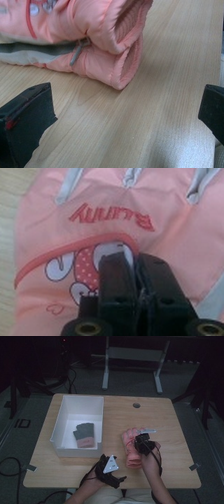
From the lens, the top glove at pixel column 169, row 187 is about 14.3 cm away.
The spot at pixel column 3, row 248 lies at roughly 19.7 cm from the camera.
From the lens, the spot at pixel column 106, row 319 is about 7.9 cm away.
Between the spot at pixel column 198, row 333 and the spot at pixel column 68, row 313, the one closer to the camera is the spot at pixel column 198, row 333.
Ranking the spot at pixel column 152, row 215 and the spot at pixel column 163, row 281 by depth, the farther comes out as the spot at pixel column 152, row 215.
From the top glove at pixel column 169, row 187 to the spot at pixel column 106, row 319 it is 8.3 cm.
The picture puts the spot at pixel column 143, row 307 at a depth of 8.6 cm.
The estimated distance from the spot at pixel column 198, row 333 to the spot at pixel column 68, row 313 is 5.4 cm.
